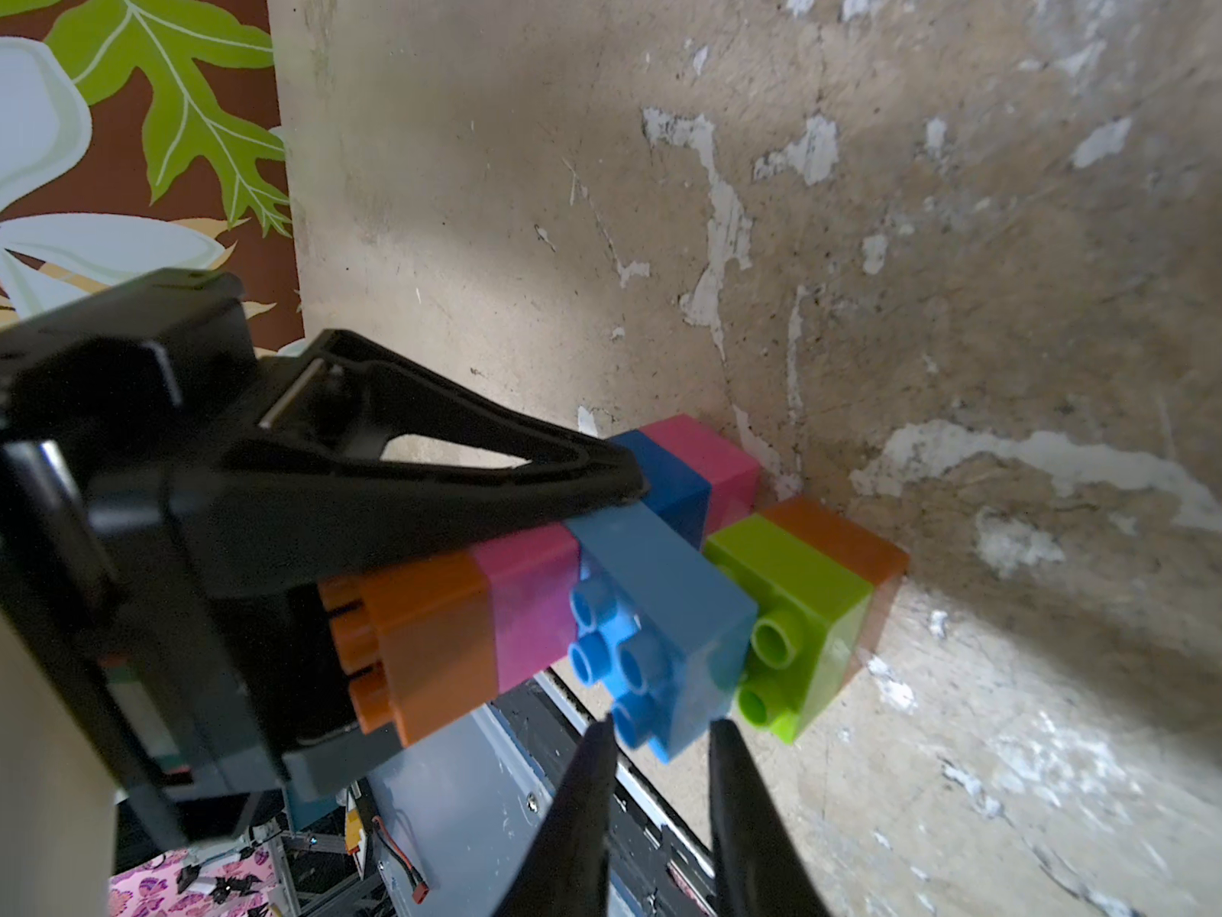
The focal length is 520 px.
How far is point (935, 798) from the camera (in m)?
0.127
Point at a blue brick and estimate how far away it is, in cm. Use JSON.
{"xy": [666, 619], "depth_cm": 9.6}
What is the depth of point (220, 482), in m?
0.079
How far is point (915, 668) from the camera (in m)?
0.126
